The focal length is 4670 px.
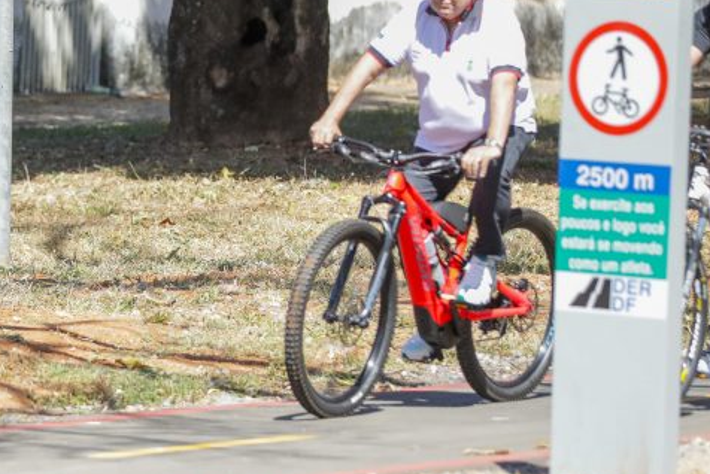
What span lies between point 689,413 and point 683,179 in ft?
14.3

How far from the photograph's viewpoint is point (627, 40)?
14.1m

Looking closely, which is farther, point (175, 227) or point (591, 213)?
point (175, 227)

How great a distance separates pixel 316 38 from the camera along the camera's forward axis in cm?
3724

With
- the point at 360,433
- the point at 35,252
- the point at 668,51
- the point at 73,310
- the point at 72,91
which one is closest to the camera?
the point at 668,51

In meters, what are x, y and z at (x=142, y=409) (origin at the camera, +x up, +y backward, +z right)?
(-0.68, -18.48, -0.84)

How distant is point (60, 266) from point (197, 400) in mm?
6976

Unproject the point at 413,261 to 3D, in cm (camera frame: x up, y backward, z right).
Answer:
(-9, -1794, 23)

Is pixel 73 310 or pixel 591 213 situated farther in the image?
pixel 73 310

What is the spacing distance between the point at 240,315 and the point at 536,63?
36.1 meters

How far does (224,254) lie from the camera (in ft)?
88.7

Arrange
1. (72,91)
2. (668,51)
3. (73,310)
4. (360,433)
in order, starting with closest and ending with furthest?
(668,51) < (360,433) < (73,310) < (72,91)

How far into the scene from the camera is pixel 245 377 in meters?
19.8

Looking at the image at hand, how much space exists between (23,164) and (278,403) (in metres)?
16.9

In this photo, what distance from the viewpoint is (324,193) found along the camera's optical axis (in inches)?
1265

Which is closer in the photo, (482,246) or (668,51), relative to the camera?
(668,51)

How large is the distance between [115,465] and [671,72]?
2.72 metres

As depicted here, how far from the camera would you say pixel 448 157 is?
1774cm

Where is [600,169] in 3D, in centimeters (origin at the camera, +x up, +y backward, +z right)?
(21, -1426, 75)

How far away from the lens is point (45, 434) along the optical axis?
675 inches

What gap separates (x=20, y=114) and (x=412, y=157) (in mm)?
31145

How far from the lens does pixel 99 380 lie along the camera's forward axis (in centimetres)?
1902

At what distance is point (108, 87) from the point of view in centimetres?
5389
